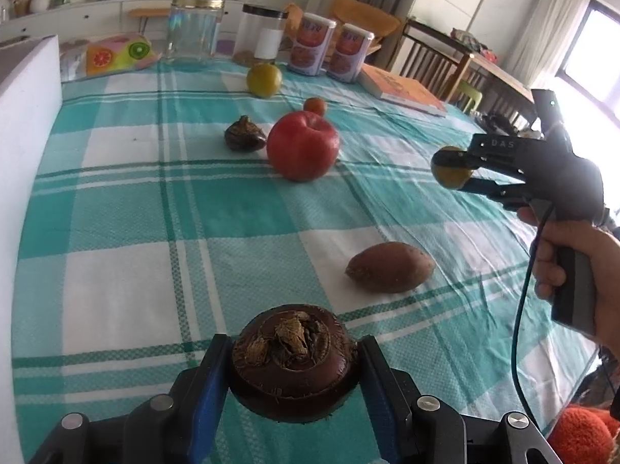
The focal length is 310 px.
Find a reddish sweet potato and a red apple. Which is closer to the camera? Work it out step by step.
Reddish sweet potato: pixel (391, 267), depth ~ 21.3 cm
Red apple: pixel (303, 145), depth ~ 25.5 cm
Depths: 21.3 < 25.5
Answer: reddish sweet potato
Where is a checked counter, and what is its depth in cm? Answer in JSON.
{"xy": [134, 251], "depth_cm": 19.8}
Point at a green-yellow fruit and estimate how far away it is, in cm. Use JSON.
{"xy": [264, 79], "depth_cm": 37.5}
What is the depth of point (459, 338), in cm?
22.7
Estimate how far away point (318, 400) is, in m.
0.093
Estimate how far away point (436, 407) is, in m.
0.070
